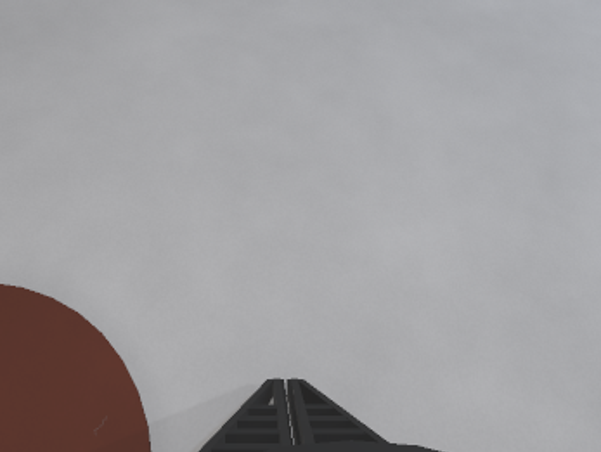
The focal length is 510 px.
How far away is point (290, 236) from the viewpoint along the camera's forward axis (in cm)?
16.4

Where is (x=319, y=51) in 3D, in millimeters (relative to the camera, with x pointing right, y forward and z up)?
(8, 203, 71)

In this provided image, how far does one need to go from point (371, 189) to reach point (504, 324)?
5.9 cm

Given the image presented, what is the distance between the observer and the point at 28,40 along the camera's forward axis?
181 mm

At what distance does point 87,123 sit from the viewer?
170 millimetres

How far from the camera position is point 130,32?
0.191 metres

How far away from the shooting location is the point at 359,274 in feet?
0.534

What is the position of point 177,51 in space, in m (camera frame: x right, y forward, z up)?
(-0.048, 0.191, 0.068)

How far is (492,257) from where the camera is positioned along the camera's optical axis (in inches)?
6.84

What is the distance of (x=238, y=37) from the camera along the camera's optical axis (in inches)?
7.85

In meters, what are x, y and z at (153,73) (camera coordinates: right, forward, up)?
(-0.055, 0.184, 0.057)

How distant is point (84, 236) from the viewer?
15.2 cm

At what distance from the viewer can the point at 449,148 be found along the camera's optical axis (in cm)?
19.1

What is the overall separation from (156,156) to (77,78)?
1.79 inches
